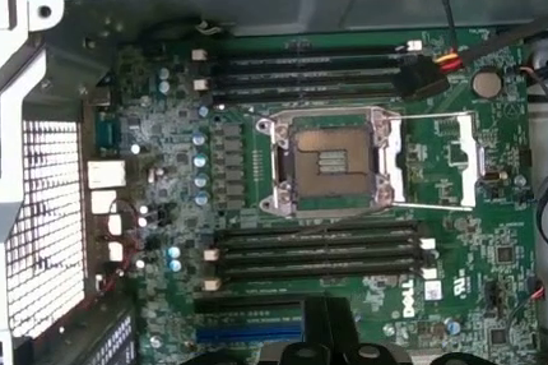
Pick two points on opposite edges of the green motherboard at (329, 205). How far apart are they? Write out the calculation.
Real size ≈ 27.2 cm
Endpoints: (147, 210), (532, 200)
Size in pixels = √((532 - 147)² + (210 - 200)²) = 385 px
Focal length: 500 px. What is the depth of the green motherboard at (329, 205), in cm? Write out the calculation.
Depth = focal length · real size / size in pixels = 500 · 27.2 / 385 = 35.3 cm
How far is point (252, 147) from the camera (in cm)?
36.1
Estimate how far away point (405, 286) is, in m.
0.360
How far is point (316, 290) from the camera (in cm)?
36.0
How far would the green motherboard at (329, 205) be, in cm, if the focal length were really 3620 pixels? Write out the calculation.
Depth = focal length · real size / size in pixels = 3620 · 27.2 / 385 = 255.8 cm
